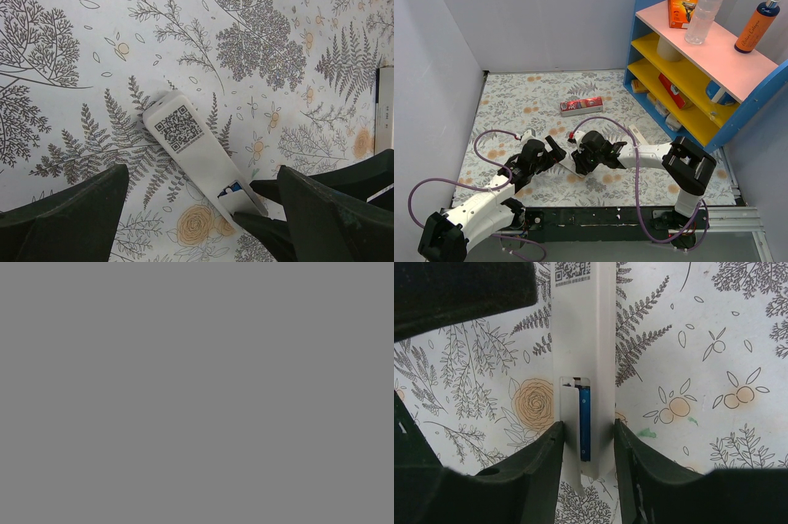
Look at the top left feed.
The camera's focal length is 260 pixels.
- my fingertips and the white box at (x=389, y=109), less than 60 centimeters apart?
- Yes
